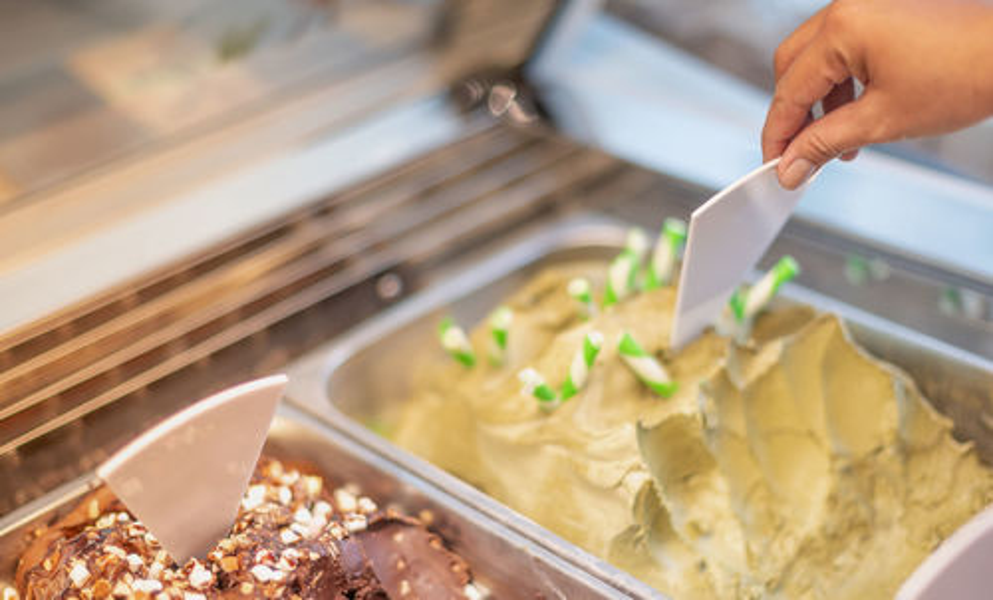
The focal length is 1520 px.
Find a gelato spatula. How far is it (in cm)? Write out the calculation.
Pixel: (727, 247)
Endpoints: (670, 344), (777, 159)
Span in the image = √((777 − 670)² + (344 − 159)²) = 214 px
Physical span ≈ 11.9 cm
Distance from the camera = focal length × physical span ÷ span in the image = 1520 × 11.9 ÷ 214 = 84.5 cm
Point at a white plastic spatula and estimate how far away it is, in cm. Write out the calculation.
Pixel: (195, 467)
Endpoints: (143, 523), (277, 376)
Span in the image = √((277 − 143)² + (523 − 376)²) = 199 px
Physical span ≈ 9.6 cm
Distance from the camera = focal length × physical span ÷ span in the image = 1520 × 9.6 ÷ 199 = 73.3 cm
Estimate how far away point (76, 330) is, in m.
0.929
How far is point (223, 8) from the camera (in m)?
1.017
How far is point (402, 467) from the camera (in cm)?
88.1
